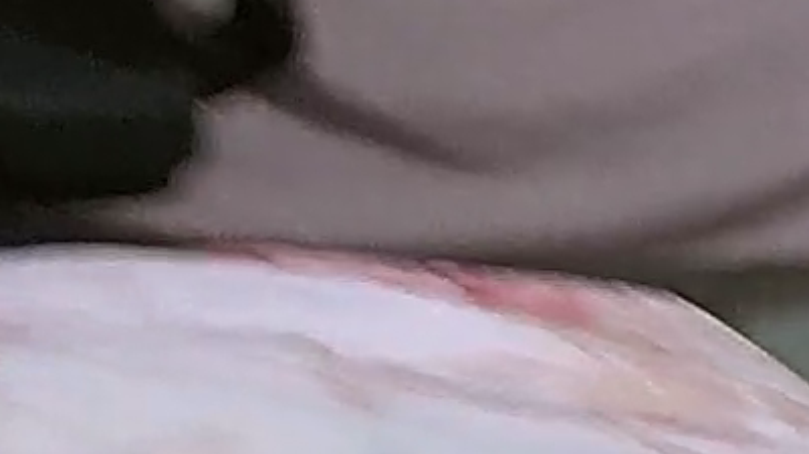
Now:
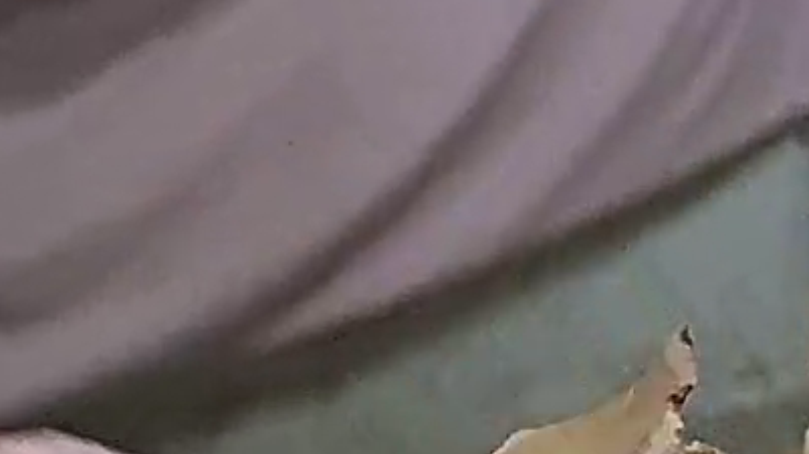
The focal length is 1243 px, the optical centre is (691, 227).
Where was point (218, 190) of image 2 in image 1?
[692, 104]
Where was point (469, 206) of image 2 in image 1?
out of view
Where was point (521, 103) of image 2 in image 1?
out of view
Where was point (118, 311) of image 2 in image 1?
[561, 187]
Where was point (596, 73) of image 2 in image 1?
out of view
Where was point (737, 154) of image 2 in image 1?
out of view
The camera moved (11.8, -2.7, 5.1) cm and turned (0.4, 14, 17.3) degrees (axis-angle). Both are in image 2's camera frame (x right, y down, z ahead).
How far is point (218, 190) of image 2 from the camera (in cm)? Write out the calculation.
In image 1: (692, 104)
Lens distortion: too large to triangulate
Depth by eye ≈ 104.0 cm
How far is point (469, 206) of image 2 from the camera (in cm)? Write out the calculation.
In image 1: out of view, so can't triangulate
Depth by eye ≈ 118.5 cm
